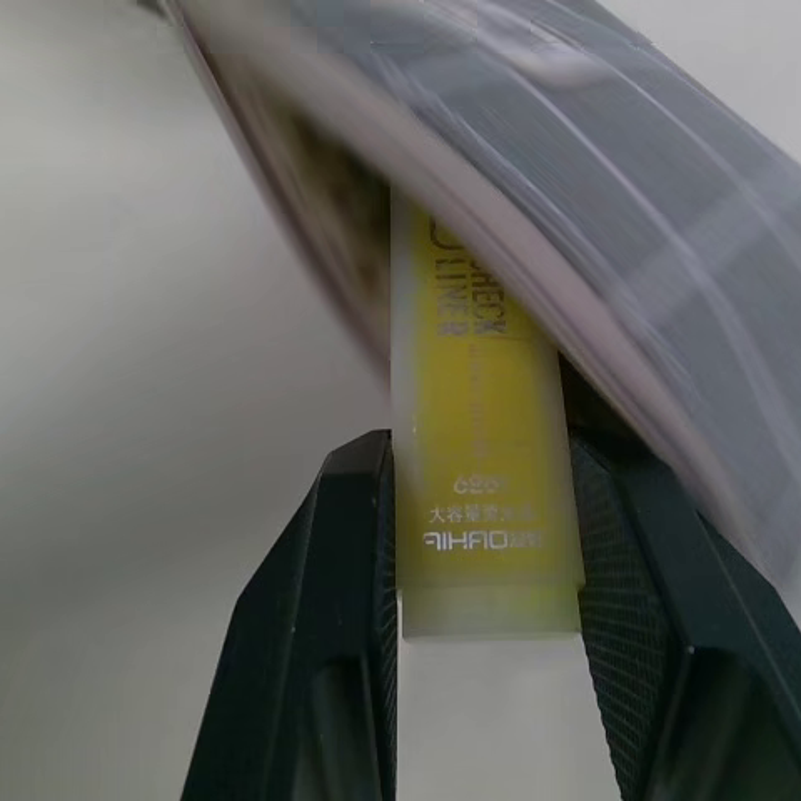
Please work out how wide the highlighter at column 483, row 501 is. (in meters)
0.022 meters
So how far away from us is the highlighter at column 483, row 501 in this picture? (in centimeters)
8.3 centimeters
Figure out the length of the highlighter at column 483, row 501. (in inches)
1.9 inches
